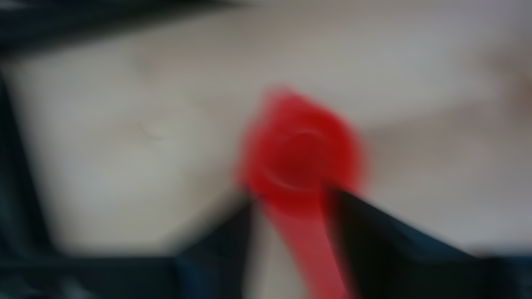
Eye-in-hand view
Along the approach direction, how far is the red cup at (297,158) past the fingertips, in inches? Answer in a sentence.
I'd say 1.8 inches.
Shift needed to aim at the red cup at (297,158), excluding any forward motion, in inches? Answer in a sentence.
Go 0.2 inches right and 0.0 inches up.
